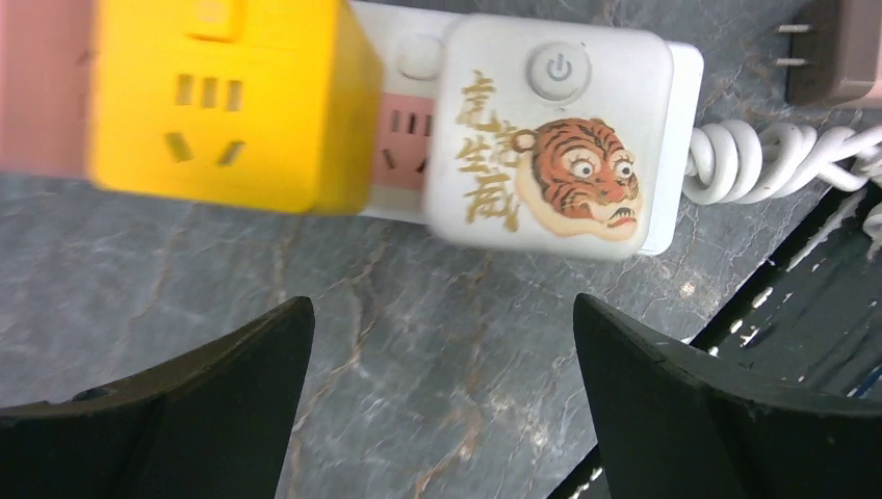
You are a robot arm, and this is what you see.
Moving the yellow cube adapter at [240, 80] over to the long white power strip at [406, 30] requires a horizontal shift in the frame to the right.
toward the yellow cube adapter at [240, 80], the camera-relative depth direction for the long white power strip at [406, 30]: closer
